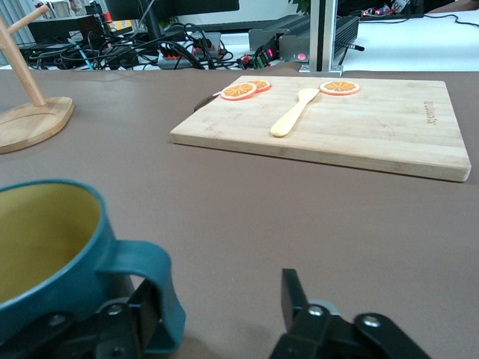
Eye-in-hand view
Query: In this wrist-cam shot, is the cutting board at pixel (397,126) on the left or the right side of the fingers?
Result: Right
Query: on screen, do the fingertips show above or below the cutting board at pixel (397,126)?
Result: Below
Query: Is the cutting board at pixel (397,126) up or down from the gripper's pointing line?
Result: Up
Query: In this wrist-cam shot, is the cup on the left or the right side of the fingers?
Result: Left
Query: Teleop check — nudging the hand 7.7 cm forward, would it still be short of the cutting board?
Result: Yep
